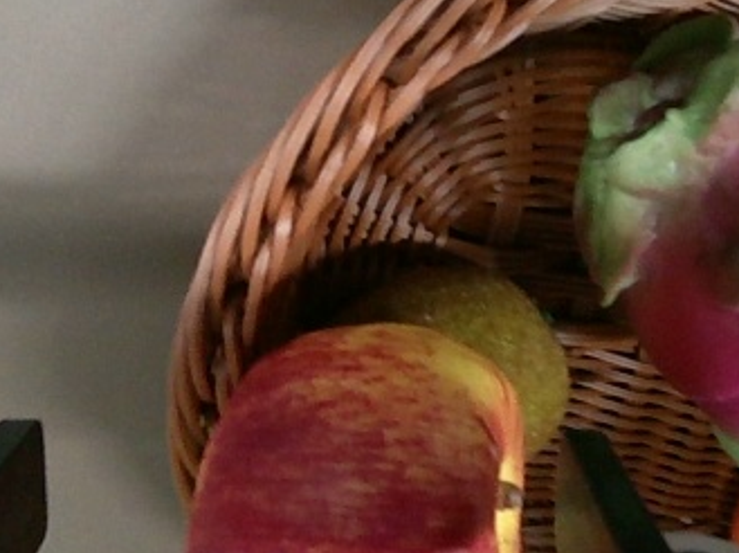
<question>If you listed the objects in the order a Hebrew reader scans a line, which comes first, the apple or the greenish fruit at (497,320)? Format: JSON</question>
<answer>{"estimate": "the greenish fruit"}</answer>
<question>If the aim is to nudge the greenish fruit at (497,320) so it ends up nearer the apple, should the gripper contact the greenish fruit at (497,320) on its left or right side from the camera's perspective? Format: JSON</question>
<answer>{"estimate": "right"}</answer>
